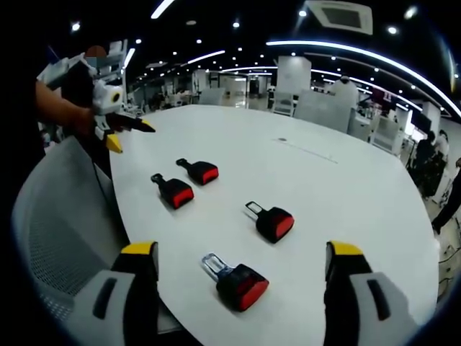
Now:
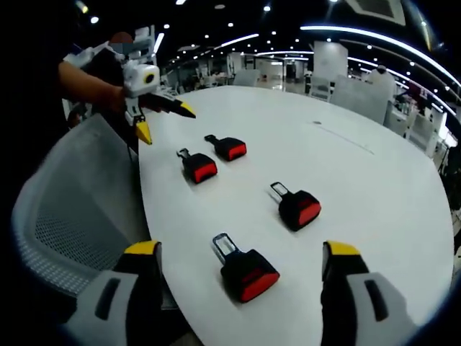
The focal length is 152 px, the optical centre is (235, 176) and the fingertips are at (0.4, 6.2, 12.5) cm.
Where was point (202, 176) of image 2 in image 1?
[180, 202]
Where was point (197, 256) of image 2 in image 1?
[190, 277]
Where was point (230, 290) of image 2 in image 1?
[228, 301]
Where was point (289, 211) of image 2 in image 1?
[266, 226]
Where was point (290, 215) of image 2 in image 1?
[267, 229]
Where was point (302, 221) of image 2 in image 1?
[279, 234]
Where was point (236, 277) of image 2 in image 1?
[231, 289]
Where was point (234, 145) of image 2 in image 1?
[207, 169]
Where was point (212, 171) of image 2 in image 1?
[189, 196]
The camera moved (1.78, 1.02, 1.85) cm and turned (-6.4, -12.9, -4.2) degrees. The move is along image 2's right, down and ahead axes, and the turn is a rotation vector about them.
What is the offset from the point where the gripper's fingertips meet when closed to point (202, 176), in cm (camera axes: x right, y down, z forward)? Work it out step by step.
Same point in image 1: (180, 202)
Lens distortion: too large to triangulate
Estimated depth ~ 27.0 cm
Right of the camera ~ -6.1 cm
Down from the camera ~ 0.0 cm
From the fingertips = (right, down, depth) - fingertips = (-6.1, 0.0, 27.0) - (0.4, 6.2, 12.5) = (-6.5, -6.2, 14.5) cm
Between the fingers? no
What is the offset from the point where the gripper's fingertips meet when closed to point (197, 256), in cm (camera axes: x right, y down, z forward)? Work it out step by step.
Same point in image 1: (190, 277)
Lens distortion: too large to triangulate
Estimated depth ~ 16.9 cm
Right of the camera ~ -4.8 cm
Down from the camera ~ 10.0 cm
From the fingertips = (right, down, depth) - fingertips = (-4.8, 10.0, 16.9) - (0.4, 6.2, 12.5) = (-5.2, 3.8, 4.4) cm
Between the fingers? no
